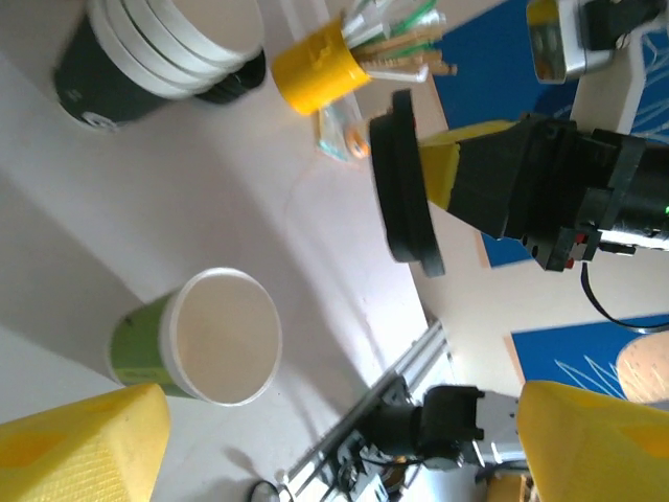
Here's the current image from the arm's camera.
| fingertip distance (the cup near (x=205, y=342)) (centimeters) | 26.1 |
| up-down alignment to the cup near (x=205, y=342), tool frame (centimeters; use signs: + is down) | 13.7 |
